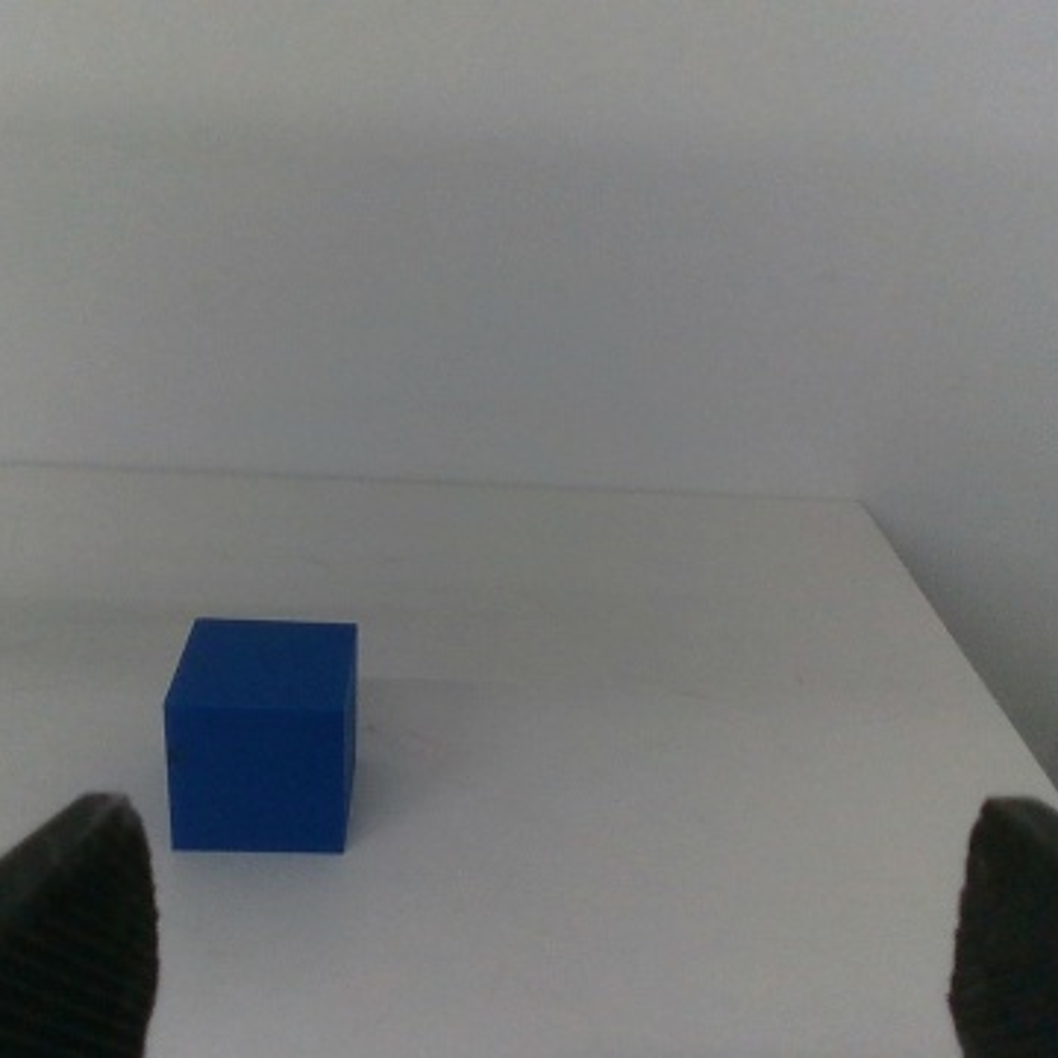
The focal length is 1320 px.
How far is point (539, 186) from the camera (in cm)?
60.7
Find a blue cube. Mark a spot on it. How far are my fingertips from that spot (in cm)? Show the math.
Where the fingertips would meet: at (555, 894), depth ≈ 11.9 cm
Blue cube: at (263, 695), depth ≈ 37.7 cm
Forward = object depth − fingertip depth = 37.7 − 11.9 = 25.8 cm
Right of the fingertips ≈ -6.7 cm
Down from the fingertips ≈ 1.3 cm
Distance = √(forward² + right² + down²) = √(25.8² + (-6.7)² + 1.3²) = 26.7 cm
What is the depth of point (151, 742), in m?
0.443
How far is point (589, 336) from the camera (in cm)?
63.6
